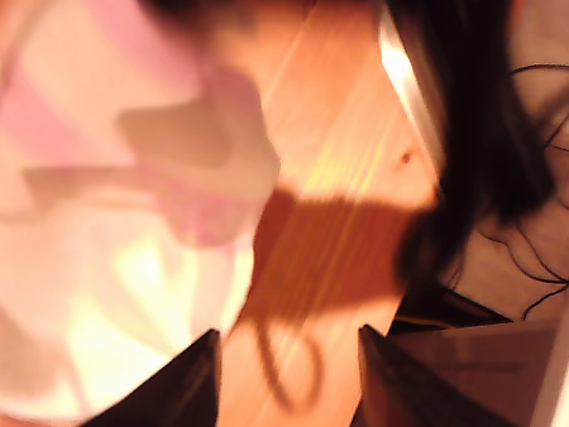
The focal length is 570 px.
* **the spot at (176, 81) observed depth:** 326 millimetres.
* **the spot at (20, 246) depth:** 291 millimetres.
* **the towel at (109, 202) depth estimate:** 306 millimetres.
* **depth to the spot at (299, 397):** 317 millimetres.
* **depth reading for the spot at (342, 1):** 360 millimetres.
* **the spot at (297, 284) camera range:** 326 millimetres.
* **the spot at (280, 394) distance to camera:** 314 millimetres.
